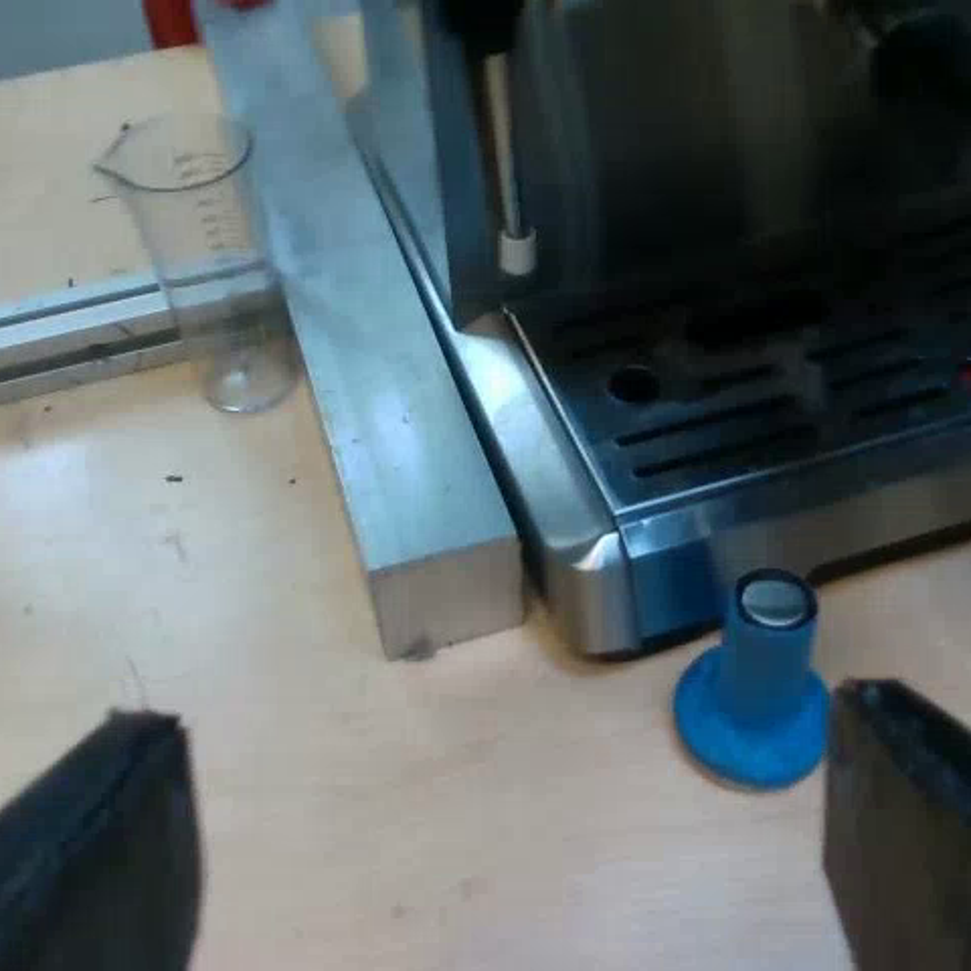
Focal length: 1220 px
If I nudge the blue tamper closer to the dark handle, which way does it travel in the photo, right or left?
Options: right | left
right
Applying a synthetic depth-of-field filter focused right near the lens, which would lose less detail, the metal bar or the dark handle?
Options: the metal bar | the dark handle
the dark handle
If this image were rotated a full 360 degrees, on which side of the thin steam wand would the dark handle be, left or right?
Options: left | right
right
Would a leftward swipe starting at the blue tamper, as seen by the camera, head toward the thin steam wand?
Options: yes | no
yes
